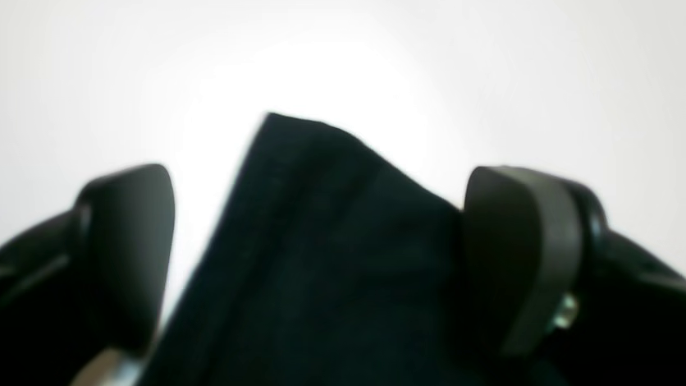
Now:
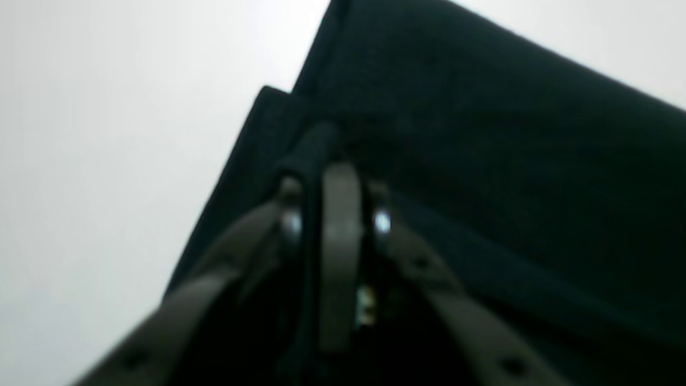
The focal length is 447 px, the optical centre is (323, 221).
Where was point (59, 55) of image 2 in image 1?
out of view
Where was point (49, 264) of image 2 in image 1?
out of view
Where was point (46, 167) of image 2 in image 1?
out of view
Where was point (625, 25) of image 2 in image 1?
out of view
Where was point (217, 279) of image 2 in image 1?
on the gripper
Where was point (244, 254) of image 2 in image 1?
on the gripper
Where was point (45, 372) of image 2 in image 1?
out of view
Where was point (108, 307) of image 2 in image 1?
out of view
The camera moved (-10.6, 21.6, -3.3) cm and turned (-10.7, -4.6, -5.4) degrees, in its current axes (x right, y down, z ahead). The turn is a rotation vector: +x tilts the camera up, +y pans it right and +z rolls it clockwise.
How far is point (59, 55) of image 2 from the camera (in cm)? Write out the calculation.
Same point in image 1: out of view, so can't triangulate
Estimated depth ≈ 15.0 cm
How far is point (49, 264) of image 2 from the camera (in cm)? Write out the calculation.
Same point in image 1: out of view, so can't triangulate
Estimated depth ≈ 14.9 cm
